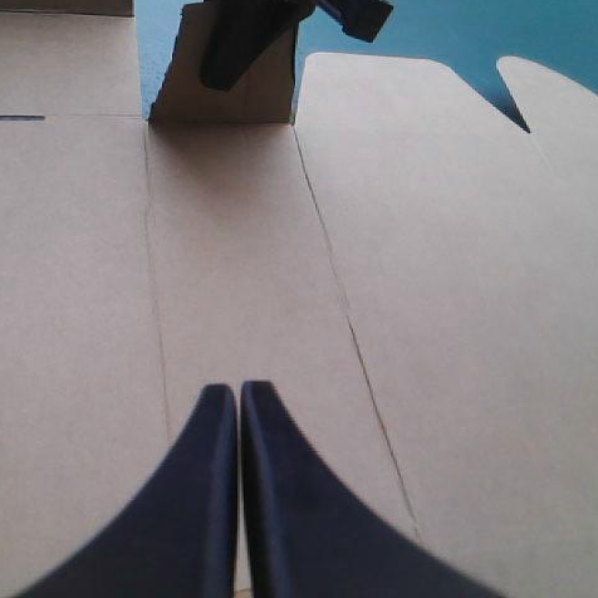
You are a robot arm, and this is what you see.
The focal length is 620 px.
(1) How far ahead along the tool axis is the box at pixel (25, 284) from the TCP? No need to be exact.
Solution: 0.21 m.
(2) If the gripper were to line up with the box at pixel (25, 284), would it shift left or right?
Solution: Left.
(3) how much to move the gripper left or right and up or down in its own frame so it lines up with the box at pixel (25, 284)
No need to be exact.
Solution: 0.11 m left, 0.06 m down.
